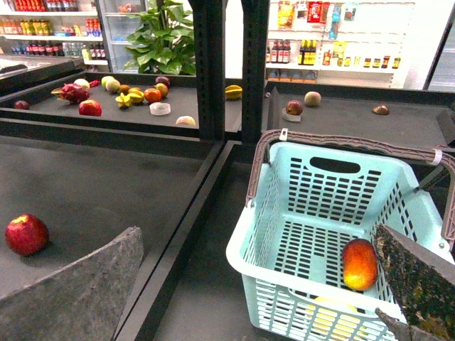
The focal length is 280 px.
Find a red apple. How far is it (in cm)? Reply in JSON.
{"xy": [28, 235], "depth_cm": 60.6}
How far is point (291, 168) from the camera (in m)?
0.664
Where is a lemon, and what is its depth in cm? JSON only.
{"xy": [332, 312], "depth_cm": 36.1}
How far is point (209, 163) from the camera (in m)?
0.869
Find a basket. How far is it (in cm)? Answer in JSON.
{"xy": [298, 178], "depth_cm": 67.2}
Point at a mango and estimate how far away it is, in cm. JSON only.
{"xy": [360, 263], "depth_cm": 53.3}
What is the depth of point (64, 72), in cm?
172.6
